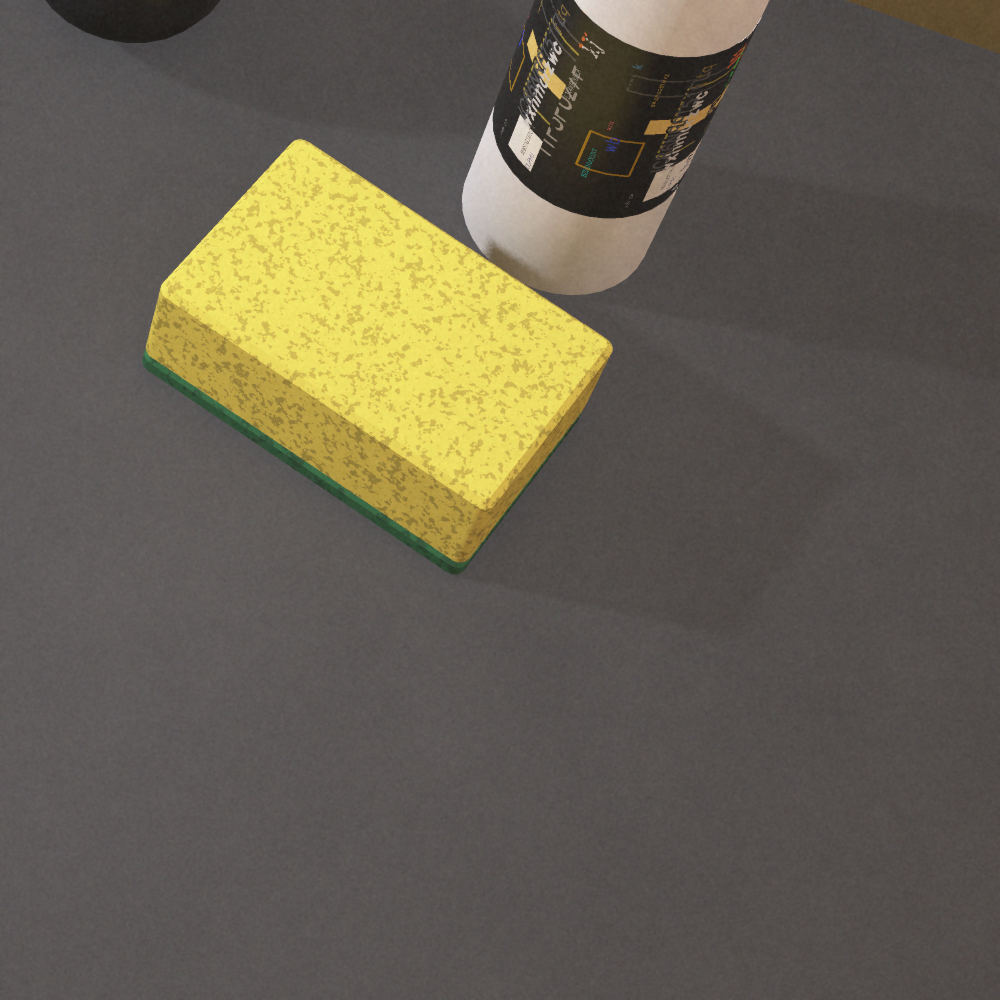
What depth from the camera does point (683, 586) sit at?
85.2 cm

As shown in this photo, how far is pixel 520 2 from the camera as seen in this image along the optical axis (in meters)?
0.951

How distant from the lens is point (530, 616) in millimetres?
834

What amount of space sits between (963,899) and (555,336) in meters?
0.194

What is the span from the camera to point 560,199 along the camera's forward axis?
0.857m

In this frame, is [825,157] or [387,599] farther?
[825,157]

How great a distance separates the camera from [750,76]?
95.8 centimetres

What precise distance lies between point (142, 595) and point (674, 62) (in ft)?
0.673

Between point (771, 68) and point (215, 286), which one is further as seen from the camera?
point (771, 68)

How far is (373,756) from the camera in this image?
0.800 metres

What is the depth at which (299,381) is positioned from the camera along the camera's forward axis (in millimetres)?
809

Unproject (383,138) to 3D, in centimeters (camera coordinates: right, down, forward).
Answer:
(-3.6, -11.1, 90.9)

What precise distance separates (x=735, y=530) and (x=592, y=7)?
16.4 centimetres

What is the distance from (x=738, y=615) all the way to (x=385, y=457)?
11.7 cm

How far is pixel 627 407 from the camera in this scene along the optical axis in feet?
2.885

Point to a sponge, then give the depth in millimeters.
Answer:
(374, 354), 818 millimeters

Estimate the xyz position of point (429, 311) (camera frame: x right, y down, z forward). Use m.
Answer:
(-0.020, -0.053, 0.830)

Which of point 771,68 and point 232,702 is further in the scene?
point 771,68
